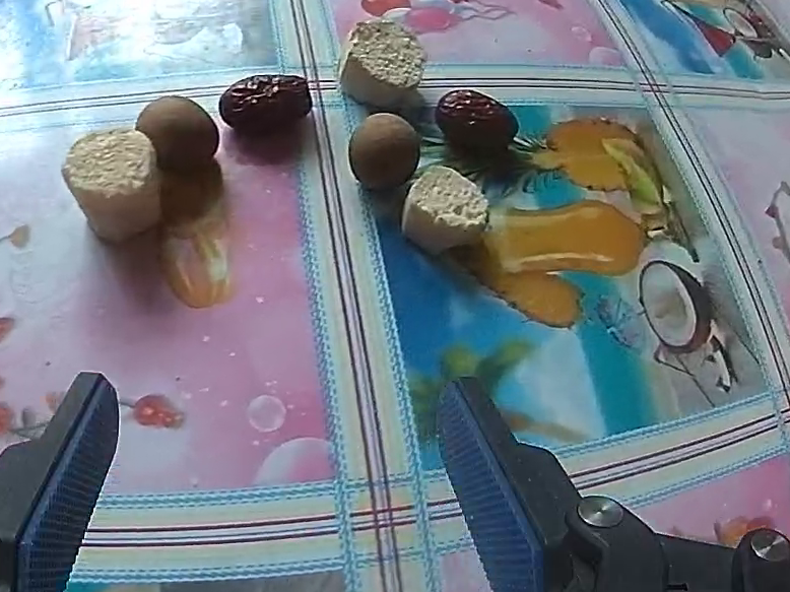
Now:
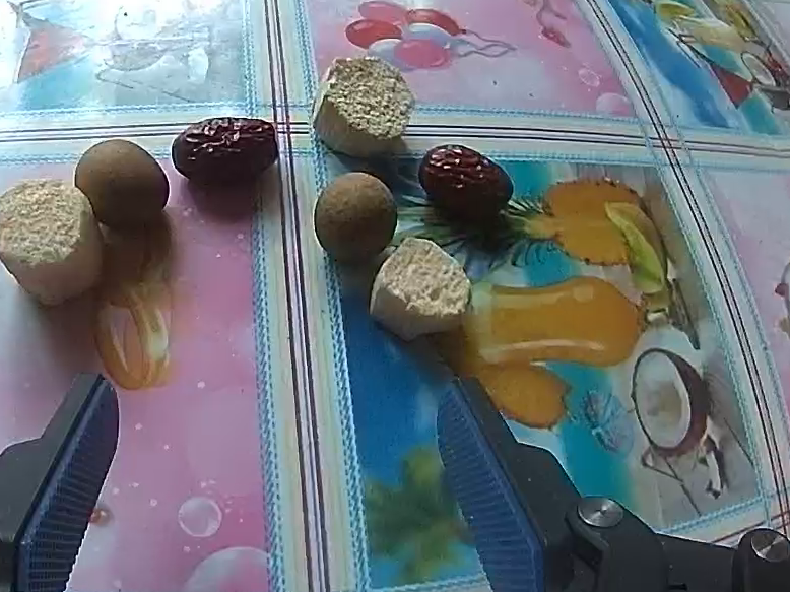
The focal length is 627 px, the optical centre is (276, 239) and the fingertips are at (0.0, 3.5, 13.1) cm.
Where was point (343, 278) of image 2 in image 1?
[376, 205]
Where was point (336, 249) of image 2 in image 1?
[369, 180]
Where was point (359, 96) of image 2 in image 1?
[379, 53]
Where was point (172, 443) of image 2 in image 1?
[237, 350]
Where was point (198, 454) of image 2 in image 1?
[261, 358]
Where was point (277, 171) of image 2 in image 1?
[311, 119]
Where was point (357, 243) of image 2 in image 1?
[387, 174]
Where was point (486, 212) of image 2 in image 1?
[497, 147]
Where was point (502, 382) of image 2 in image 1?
[522, 288]
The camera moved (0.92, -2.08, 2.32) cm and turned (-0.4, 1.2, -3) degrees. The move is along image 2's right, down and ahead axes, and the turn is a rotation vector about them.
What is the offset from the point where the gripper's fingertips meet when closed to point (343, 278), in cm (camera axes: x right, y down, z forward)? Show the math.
Match in image 1: (376, 205)
Lens distortion: small
With the camera's turn undone = (376, 205) rotated by (0.4, -1.2, 3) degrees = (364, 206)
Shift in y = 206 - 278 = -72 px
Pixels from centre = 206 - 239 = -33 px
Depth = (focal length × move down - pixels from centre × move ahead) / shift = (627 × (-2.08) - (-33) × 2.32) / (-72) = (-1304.16 - (-76.56)) / (-72) = -1227.6 / (-72) = 17.0 cm
Right of the camera = (x - centre x) × depth / focal length = (343 - 276) × 17.0 / 627 = 1.8 cm
Down from the camera = (y - centre y) × depth / focal length = (278 - 239) × 17.0 / 627 = 1.1 cm
From the fingertips = (right, down, depth) - fingertips = (1.8, 1.1, 17.0) - (0.0, 3.5, 13.1) = (1.8, -2.4, 3.9) cm
Between the fingers? no
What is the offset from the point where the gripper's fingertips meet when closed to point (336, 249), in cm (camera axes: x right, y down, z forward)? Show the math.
Match in image 1: (369, 180)
Lens distortion: small
With the camera's turn undone = (369, 180) rotated by (0.4, -1.2, 3) degrees = (359, 180)
Shift in y = 180 - 249 = -69 px
Pixels from centre = 180 - 239 = -59 px
Depth = (focal length × move down - pixels from centre × move ahead) / shift = (627 × (-2.08) - (-59) × 2.32) / (-69) = (-1304.16 - (-136.88)) / (-69) = -1167.28 / (-69) = 16.9 cm
Right of the camera = (x - centre x) × depth / focal length = (336 - 276) × 16.9 / 627 = 1.6 cm
Down from the camera = (y - centre y) × depth / focal length = (249 - 239) × 16.9 / 627 = 0.3 cm
From the fingertips = (right, down, depth) - fingertips = (1.6, 0.3, 16.9) - (0.0, 3.5, 13.1) = (1.6, -3.2, 3.8) cm
Between the fingers? no
